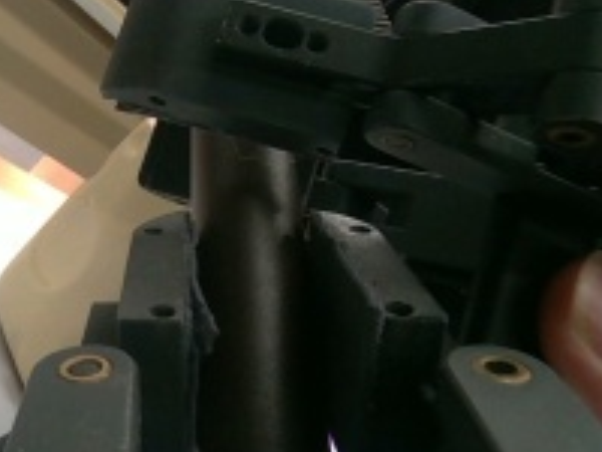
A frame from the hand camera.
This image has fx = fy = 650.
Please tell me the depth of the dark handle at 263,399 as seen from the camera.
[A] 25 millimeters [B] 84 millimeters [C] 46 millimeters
B
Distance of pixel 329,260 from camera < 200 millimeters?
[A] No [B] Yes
B
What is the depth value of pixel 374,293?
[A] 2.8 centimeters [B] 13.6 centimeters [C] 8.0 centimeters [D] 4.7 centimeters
C
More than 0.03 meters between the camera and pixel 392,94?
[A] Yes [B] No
A
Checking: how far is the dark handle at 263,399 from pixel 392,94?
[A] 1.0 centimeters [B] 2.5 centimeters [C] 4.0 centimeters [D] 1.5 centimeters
C
